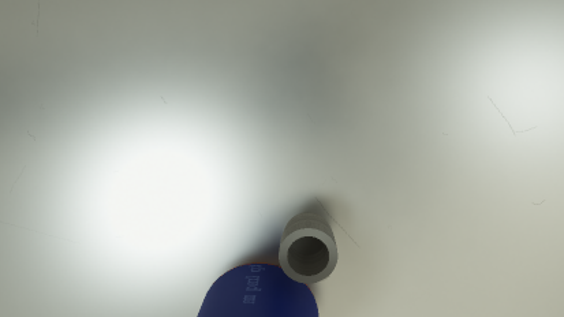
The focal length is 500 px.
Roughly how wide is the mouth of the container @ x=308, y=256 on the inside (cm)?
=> ~2 centimetres
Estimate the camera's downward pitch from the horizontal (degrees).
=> ~78 degrees
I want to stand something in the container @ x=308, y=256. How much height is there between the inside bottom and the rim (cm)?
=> ~3 centimetres
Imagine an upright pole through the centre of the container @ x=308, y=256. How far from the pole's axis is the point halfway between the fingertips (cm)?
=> ~3 centimetres
